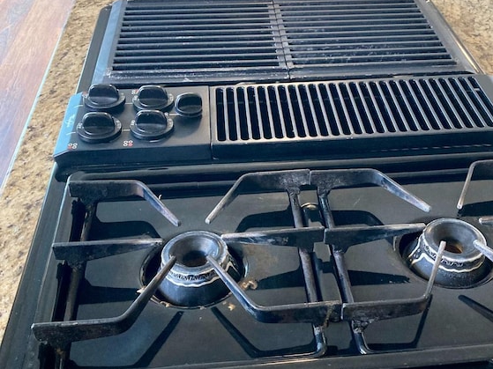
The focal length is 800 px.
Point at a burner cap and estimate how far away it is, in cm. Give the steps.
Position in the image: (453, 254)
Endpoints: (409, 243), (489, 263)
Span in the image = sqrt((489 - 409)**2 + (263 - 243)**2) = 82 px
True span ~ 7.8 cm
Distance from the camera = focal length * true span / span in the image = 800 * 7.8 / 82 = 76.1 cm
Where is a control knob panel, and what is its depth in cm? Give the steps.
Position in the image: (135, 128)
Endpoints: (59, 136), (209, 119)
Span in the image = sqrt((209 - 59)**2 + (136 - 119)**2) = 151 px
True span ~ 16.3 cm
Distance from the camera = focal length * true span / span in the image = 800 * 16.3 / 151 = 86.4 cm
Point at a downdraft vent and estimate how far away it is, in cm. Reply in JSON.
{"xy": [368, 113], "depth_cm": 89.7}
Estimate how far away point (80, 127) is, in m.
0.86
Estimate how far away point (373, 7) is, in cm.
111.7
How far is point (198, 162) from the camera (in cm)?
86.0
